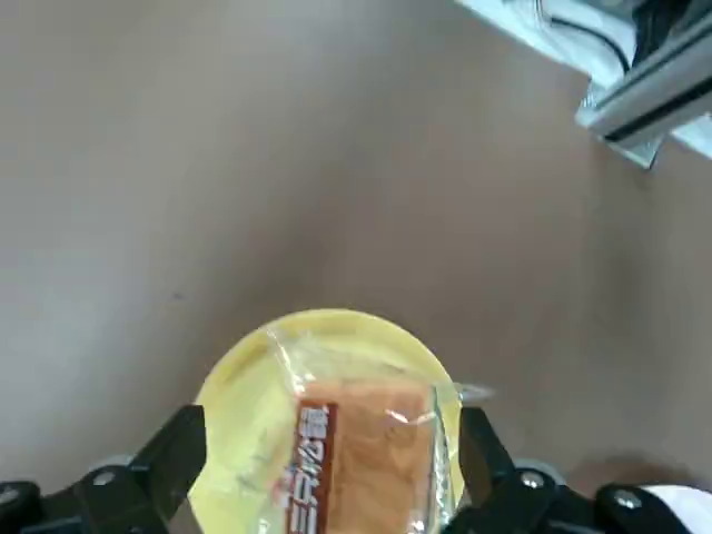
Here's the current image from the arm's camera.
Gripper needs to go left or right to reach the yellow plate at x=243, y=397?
left
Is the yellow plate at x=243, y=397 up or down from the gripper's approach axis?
down
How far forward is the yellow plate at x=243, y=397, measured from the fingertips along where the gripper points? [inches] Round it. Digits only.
5
